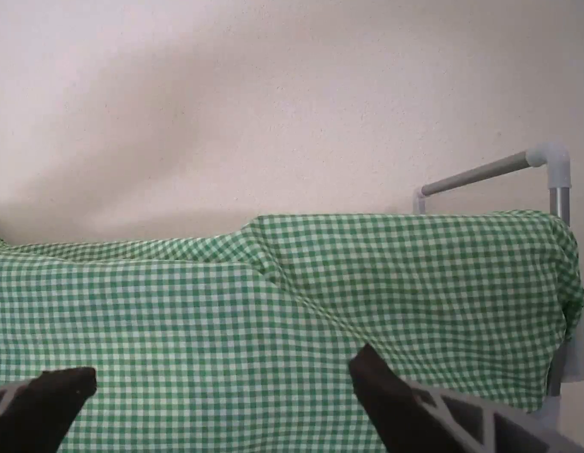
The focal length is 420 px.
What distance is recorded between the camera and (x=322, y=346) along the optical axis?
22.6 cm

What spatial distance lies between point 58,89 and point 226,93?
25.5cm

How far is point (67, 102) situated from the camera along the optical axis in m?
0.576

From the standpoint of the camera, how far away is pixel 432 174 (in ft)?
1.961

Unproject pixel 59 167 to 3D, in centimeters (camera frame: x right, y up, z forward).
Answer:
(-33.7, 9.2, 56.8)

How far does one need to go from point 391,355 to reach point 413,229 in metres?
0.074

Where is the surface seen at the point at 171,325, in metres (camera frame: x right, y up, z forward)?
(-0.065, -0.054, 0.219)

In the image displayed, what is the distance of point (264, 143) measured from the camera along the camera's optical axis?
1.928 ft

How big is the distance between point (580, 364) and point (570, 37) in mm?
578

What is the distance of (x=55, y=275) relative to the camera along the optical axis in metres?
0.220

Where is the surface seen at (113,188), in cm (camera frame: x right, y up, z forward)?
(-25.3, 5.9, 57.1)

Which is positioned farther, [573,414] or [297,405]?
[573,414]

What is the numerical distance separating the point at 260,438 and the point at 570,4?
774 millimetres

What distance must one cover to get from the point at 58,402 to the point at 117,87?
58.6 centimetres

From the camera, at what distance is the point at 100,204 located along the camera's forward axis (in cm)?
56.8

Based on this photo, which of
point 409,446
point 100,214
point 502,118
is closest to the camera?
point 409,446

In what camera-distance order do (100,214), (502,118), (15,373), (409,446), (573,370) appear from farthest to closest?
(502,118) → (100,214) → (573,370) → (15,373) → (409,446)

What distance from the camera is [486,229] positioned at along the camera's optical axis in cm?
25.4

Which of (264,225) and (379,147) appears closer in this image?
(264,225)

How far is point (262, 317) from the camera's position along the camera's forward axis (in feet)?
0.731

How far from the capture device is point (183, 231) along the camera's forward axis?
0.573 meters

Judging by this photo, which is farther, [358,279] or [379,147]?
[379,147]

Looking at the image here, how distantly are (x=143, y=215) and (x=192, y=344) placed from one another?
393 mm
